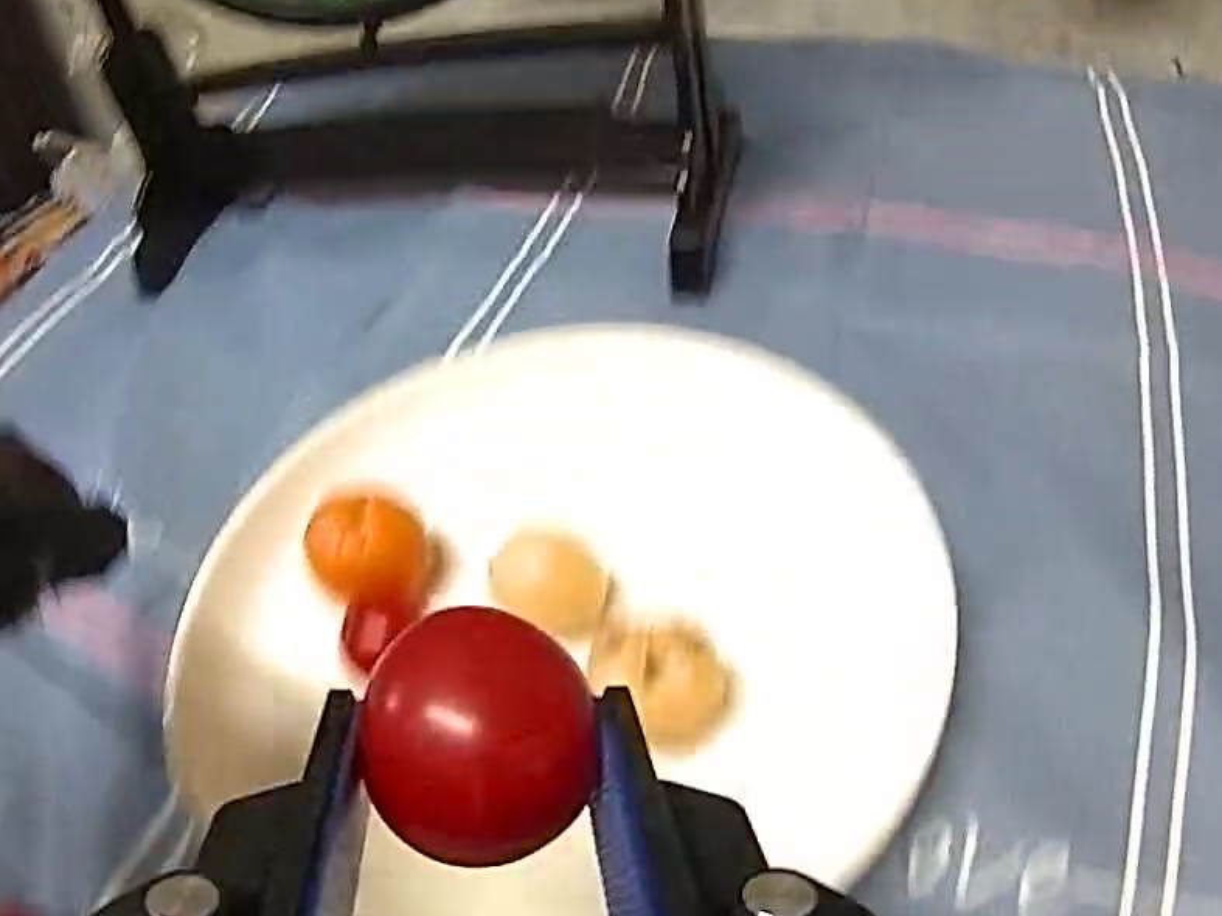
the red tomato at (475,721) physical width	2.8 cm
camera range to the red tomato at (475,721)	10.4 cm
the white oval plate at (733,496) / the red tomato at (475,721) distance	24.7 cm
